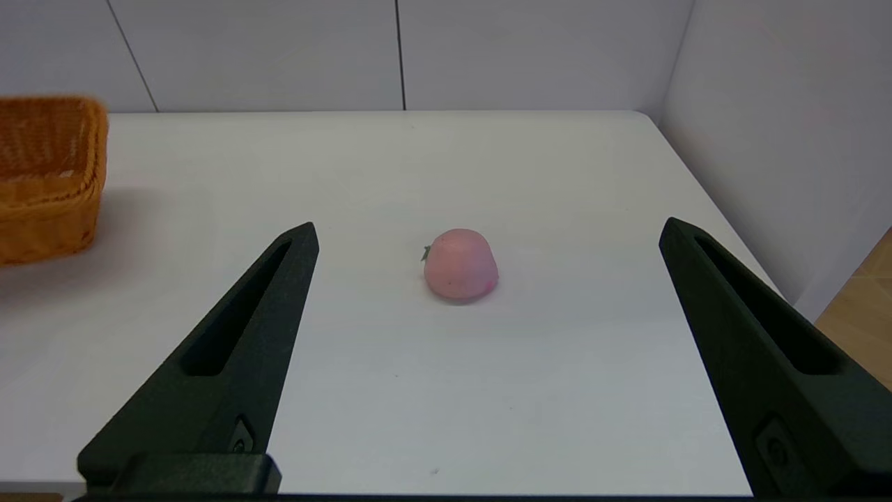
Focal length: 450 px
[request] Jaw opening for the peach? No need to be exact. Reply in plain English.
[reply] The width of the peach is 58 mm.
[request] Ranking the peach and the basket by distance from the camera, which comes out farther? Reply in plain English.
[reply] In terms of distance to the camera, between the peach and the basket the larger belongs to the basket.
